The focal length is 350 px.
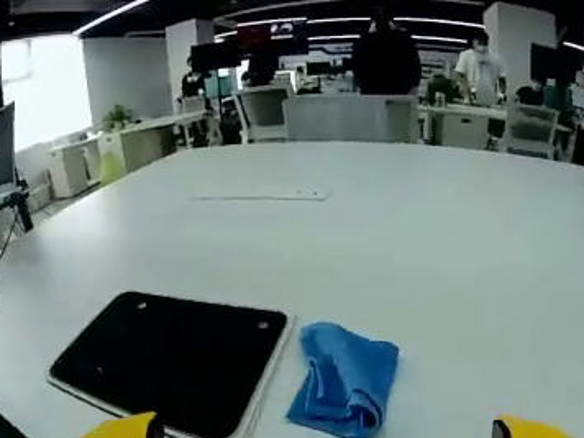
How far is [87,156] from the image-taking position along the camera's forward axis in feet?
13.780

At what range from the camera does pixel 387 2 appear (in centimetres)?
530.7

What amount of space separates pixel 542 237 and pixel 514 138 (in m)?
2.355

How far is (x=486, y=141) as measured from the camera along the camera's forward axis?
8.075 ft

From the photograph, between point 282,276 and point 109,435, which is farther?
point 282,276

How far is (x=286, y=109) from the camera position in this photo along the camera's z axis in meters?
1.339

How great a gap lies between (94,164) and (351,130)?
4090 millimetres

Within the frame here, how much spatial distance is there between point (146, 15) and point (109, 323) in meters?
6.460

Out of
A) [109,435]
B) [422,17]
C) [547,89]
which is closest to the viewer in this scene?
[109,435]

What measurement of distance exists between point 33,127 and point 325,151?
15.876 feet

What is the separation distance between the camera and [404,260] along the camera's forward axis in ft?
1.385

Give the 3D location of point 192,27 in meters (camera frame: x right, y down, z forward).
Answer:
(-1.854, -3.636, 5.576)

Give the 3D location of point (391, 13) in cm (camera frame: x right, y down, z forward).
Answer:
(68.4, -152.0, 212.9)

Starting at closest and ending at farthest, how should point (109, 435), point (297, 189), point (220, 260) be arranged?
point (109, 435) → point (220, 260) → point (297, 189)

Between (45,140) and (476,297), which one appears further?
(45,140)

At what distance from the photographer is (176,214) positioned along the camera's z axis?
666mm

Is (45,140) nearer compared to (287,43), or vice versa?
(287,43)

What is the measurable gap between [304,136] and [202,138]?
337.0 centimetres

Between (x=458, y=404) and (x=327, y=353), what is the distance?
4.39 inches

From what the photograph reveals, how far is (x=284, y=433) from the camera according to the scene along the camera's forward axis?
0.209 metres

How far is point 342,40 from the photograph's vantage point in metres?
5.931

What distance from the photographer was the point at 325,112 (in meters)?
1.380

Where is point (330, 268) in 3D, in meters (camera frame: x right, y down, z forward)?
(0.047, 0.060, 0.419)
